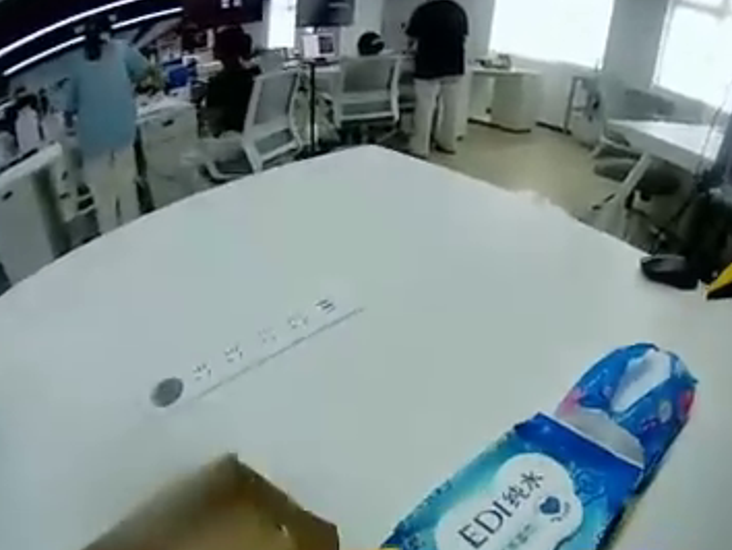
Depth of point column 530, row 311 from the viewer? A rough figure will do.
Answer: 491 mm
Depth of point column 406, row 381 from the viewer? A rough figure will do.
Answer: 409 mm
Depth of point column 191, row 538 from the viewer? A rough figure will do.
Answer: 266 mm
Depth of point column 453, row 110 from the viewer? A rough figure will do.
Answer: 3383 mm
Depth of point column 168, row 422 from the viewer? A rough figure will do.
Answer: 387 mm
